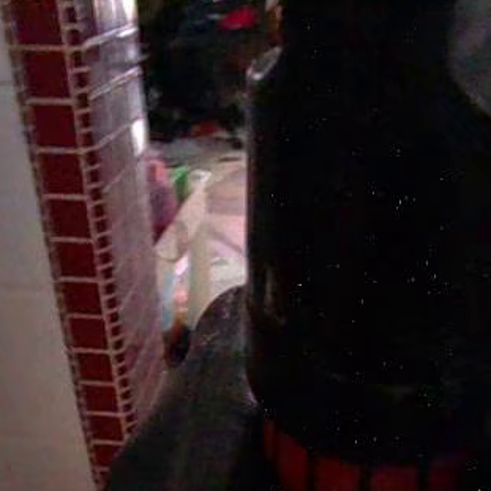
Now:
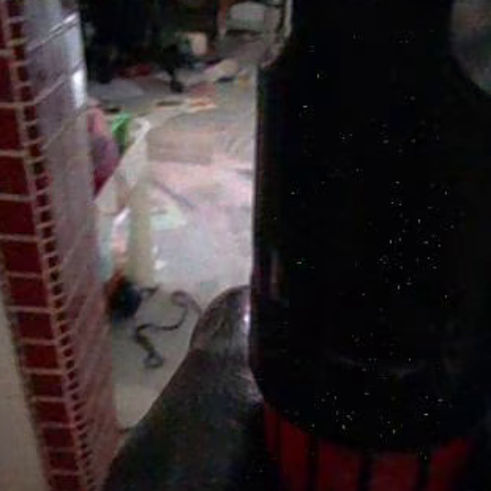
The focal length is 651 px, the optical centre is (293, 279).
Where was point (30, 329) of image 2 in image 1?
[90, 370]
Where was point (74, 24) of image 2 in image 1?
[135, 77]
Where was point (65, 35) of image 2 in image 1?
[126, 86]
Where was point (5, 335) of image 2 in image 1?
[67, 377]
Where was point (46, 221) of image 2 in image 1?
[106, 263]
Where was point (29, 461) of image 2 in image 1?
out of view
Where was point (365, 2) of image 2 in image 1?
on the gripper
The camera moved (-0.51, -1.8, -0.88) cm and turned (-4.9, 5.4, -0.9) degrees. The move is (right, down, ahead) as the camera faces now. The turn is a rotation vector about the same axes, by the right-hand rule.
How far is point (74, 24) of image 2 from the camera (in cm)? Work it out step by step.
Match in image 1: (135, 77)
Lens distortion: small
Without the rotation = (135, 77) rotated by (4.9, -5.4, 0.9) degrees = (66, 4)
Disparity in y = 4 - 24 = -20 px
Pixels from centre = 4 - 279 = -275 px
Depth = (focal length · move down - pixels from centre · move ahead) / disparity = (651 · (-1.8) - (-275) · (-0.88)) / (-20) = (-1171.8 - 242) / (-20) = -1413.8 / (-20) = 70.7 cm
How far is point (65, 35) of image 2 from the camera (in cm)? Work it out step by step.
Match in image 1: (126, 86)
Lens distortion: small
Without the rotation = (126, 86) rotated by (4.9, -5.4, 0.9) degrees = (56, 14)
Disparity in y = 14 - 35 = -21 px
Pixels from centre = 14 - 279 = -265 px
Depth = (focal length · move down - pixels from centre · move ahead) / disparity = (651 · (-1.8) - (-265) · (-0.88)) / (-21) = (-1171.8 - 233.2) / (-21) = -1405 / (-21) = 66.9 cm
